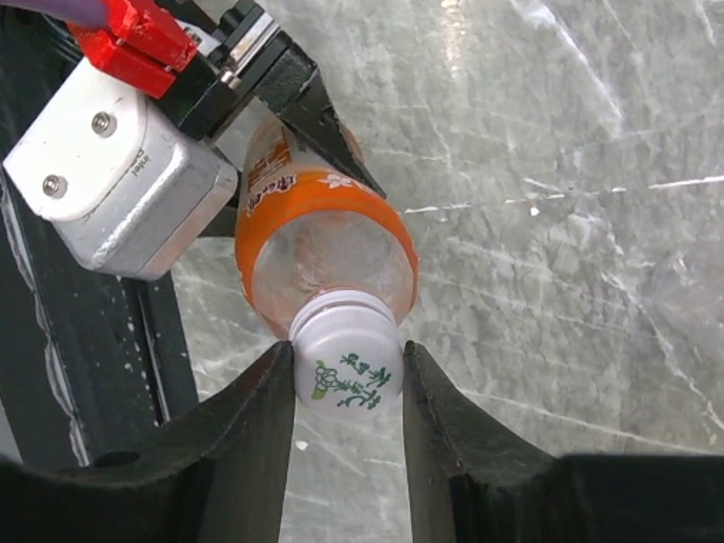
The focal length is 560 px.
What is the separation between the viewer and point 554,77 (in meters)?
0.354

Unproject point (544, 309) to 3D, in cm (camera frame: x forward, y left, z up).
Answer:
(39.5, -12.9, -2.7)

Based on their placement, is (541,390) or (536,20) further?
(541,390)

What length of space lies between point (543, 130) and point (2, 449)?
0.469 m

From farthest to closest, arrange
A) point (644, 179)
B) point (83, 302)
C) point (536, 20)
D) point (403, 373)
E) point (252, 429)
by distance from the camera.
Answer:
point (83, 302)
point (644, 179)
point (536, 20)
point (403, 373)
point (252, 429)

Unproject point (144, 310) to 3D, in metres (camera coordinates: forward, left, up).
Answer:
(0.413, 0.160, -0.029)

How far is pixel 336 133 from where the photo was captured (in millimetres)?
234

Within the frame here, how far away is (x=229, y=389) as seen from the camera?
0.108 m

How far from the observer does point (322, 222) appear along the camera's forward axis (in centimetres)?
17.4

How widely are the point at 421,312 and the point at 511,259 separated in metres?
0.072

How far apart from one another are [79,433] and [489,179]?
14.19 inches

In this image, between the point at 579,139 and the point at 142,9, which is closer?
the point at 142,9

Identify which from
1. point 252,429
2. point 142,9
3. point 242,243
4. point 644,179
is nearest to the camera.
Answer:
point 252,429

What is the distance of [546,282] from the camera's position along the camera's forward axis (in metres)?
0.390

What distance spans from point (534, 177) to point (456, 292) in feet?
0.305

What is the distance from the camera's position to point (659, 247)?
1.248ft

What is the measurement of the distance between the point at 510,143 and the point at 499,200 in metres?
0.038

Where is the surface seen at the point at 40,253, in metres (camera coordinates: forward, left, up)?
(0.395, 0.226, 0.012)

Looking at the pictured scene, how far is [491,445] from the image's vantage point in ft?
0.262

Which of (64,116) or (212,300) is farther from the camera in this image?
(212,300)

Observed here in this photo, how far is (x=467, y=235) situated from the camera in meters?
0.383

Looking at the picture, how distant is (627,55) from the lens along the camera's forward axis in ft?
1.145

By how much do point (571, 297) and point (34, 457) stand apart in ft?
1.406
